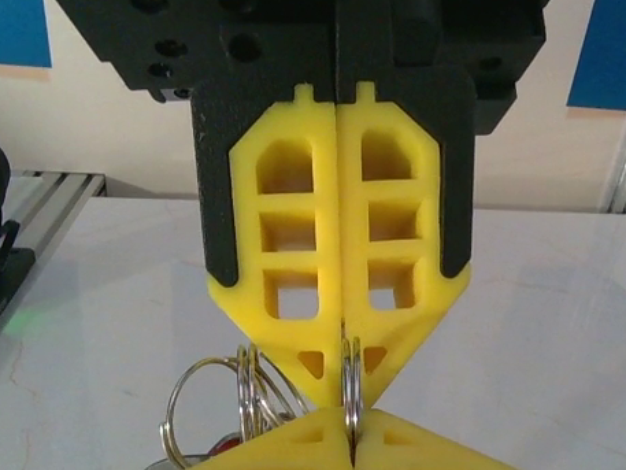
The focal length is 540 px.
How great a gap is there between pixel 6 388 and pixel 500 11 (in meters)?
0.354

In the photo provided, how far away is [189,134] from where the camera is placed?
2.210 feet

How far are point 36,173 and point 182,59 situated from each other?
63.4 cm

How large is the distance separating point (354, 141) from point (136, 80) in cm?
5.6

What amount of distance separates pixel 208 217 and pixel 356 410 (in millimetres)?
43

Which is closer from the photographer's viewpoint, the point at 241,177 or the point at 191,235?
the point at 241,177

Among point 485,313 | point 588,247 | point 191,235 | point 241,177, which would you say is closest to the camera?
point 241,177

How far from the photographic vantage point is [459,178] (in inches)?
3.90

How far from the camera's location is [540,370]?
396 millimetres

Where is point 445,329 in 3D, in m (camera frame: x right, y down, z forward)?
(0.110, 0.078, 0.437)

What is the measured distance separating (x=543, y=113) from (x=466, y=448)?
0.735 metres

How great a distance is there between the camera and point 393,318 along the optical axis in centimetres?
10.2

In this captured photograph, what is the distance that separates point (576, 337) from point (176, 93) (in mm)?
415

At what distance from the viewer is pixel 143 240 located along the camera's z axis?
536mm

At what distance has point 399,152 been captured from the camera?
0.332 feet

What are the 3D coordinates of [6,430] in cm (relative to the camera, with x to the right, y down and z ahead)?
(-17.4, 11.1, 31.3)

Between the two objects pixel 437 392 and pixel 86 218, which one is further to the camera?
pixel 86 218

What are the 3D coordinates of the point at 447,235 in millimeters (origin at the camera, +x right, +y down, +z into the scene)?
(25, 0, 100)

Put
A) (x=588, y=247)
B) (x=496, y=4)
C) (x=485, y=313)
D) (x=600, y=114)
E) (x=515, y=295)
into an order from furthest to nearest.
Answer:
(x=600, y=114), (x=588, y=247), (x=515, y=295), (x=485, y=313), (x=496, y=4)

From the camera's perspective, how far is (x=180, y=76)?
0.398ft

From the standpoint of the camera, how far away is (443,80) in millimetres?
97

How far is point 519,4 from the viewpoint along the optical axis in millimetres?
121
